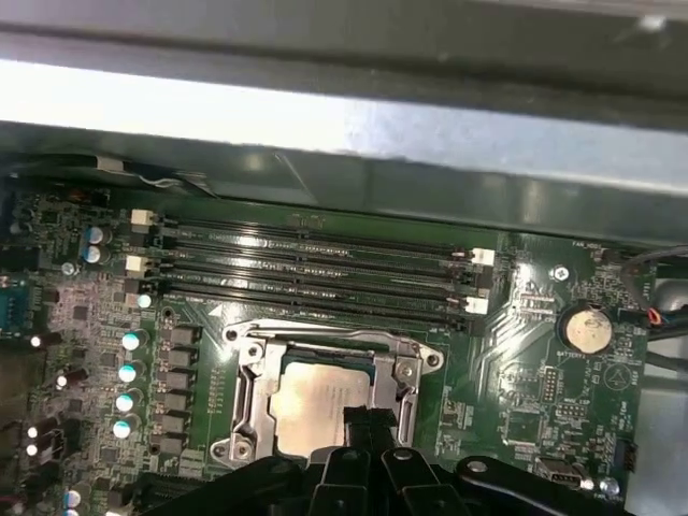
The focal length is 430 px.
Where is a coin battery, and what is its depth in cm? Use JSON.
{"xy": [589, 326], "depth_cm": 19.0}
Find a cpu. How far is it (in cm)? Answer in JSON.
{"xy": [306, 403], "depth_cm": 19.4}
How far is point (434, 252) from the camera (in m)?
0.196
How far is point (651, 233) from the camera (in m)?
0.161
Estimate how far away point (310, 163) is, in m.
0.109
